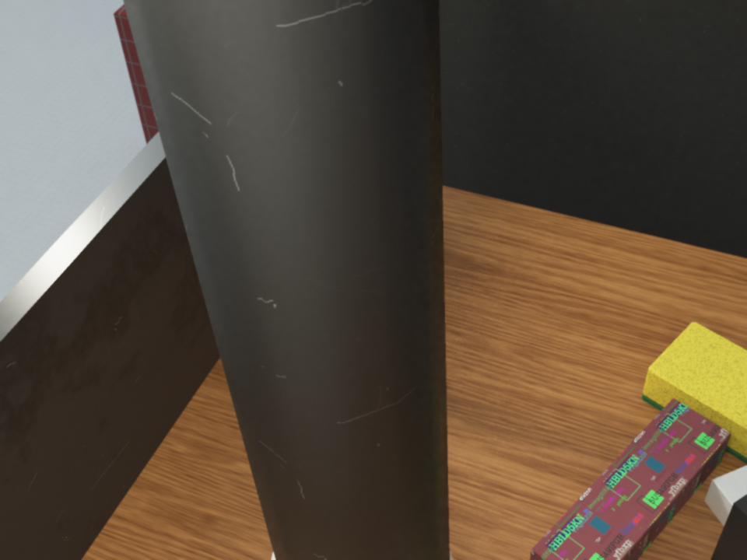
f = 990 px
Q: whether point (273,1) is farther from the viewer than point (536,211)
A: No.
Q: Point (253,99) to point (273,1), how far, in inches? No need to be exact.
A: The vector from point (253,99) to point (273,1) has a length of 1 in.
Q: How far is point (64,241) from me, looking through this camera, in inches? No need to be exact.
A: The range from the camera to point (64,241) is 25 in.
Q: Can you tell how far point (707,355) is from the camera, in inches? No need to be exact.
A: Point (707,355) lies at roughly 31 in from the camera.
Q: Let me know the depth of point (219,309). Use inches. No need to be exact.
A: Point (219,309) lies at roughly 13 in from the camera.
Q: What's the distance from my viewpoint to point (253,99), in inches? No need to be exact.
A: The distance from the camera to point (253,99) is 10 in.
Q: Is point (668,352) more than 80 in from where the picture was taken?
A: No.
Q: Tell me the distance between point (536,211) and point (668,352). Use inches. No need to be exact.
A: Point (536,211) and point (668,352) sit about 9 in from each other.
